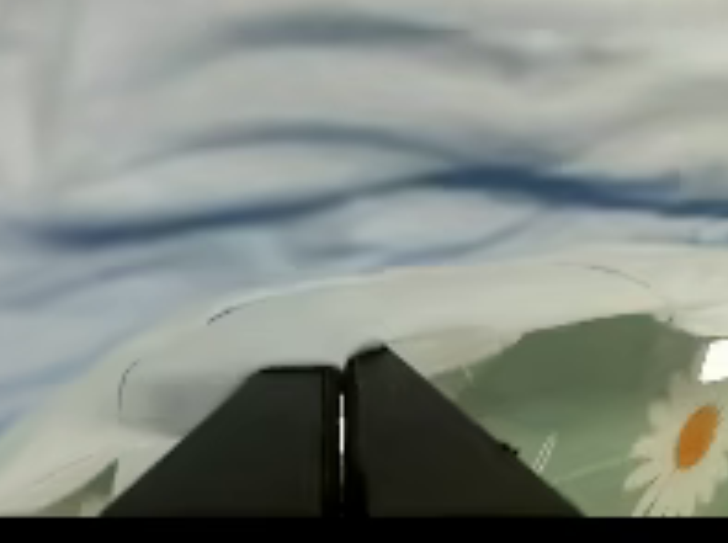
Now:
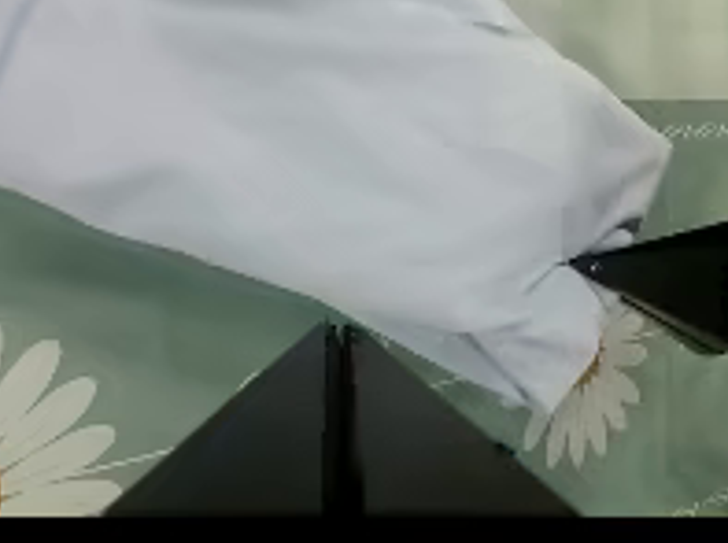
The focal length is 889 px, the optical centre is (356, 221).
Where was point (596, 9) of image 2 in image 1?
out of view
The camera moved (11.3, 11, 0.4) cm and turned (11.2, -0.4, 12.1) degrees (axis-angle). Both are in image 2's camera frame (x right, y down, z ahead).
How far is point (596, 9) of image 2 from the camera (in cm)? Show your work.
Match in image 1: out of view, so can't triangulate
Depth: about 46.9 cm
